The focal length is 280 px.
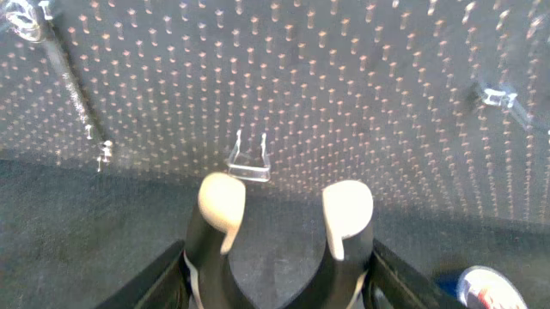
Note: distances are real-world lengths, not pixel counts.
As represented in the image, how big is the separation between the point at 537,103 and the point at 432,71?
0.335 feet

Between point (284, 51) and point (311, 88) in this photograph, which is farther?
point (311, 88)

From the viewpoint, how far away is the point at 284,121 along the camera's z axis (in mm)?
287

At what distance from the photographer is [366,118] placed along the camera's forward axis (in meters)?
0.274

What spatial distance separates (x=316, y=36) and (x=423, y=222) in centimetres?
35.2

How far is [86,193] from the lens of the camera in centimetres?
36.0

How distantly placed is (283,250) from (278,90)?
0.712ft

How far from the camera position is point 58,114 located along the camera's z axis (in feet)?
1.005

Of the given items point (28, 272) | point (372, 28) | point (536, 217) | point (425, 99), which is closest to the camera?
point (372, 28)

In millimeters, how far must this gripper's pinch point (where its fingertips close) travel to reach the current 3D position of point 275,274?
279

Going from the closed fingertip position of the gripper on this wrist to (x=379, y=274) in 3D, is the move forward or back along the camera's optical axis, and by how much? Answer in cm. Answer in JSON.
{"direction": "back", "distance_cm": 2.0}

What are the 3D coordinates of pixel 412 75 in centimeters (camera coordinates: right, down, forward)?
(11.8, -6.6, 22.8)

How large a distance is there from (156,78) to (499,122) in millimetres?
319

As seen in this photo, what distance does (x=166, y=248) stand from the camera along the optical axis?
0.344 m

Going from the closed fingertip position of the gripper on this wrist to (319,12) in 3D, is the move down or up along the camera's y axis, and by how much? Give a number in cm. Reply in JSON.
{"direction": "up", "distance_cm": 13.5}

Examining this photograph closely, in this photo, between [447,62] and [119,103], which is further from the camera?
[119,103]

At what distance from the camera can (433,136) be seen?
28.3 centimetres

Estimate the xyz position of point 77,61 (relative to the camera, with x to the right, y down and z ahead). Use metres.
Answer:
(-0.169, -0.083, 0.244)

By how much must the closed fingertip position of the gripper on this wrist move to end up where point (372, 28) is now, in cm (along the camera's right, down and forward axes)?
(7.4, -12.7, 10.2)

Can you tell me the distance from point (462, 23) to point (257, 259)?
0.316 metres

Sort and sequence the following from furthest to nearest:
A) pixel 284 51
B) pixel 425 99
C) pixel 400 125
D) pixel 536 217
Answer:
pixel 536 217 > pixel 400 125 > pixel 425 99 > pixel 284 51

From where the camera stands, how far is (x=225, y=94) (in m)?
0.265

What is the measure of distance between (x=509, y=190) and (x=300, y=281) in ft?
0.946

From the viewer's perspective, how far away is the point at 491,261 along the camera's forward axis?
411 mm

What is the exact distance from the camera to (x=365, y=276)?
8.4 centimetres

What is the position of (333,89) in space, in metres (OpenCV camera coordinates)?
(0.057, -0.058, 0.247)
